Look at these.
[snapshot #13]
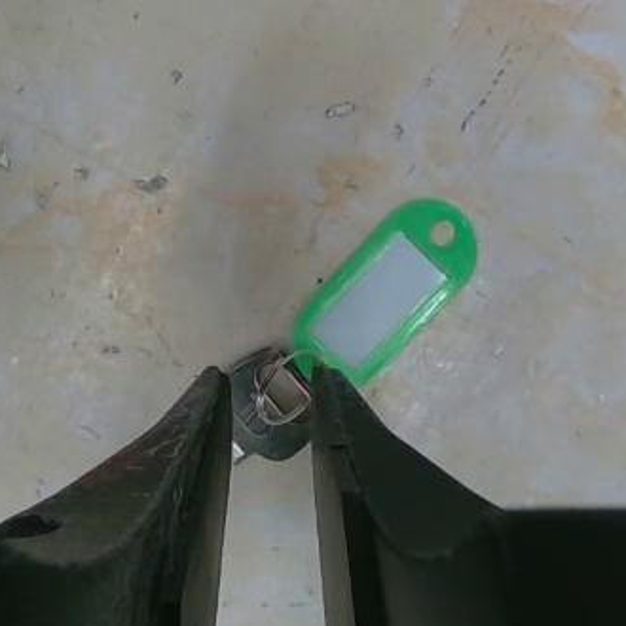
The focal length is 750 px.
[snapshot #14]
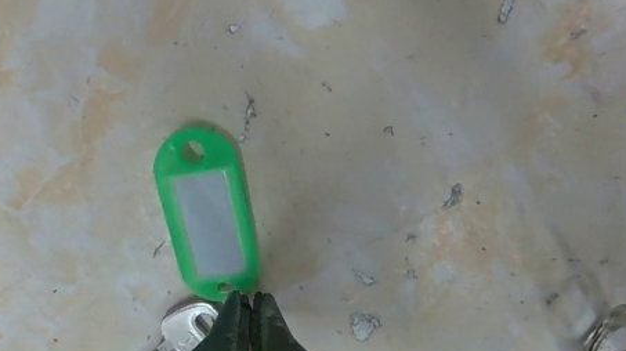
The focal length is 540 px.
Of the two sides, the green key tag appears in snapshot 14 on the left.
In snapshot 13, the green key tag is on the right.
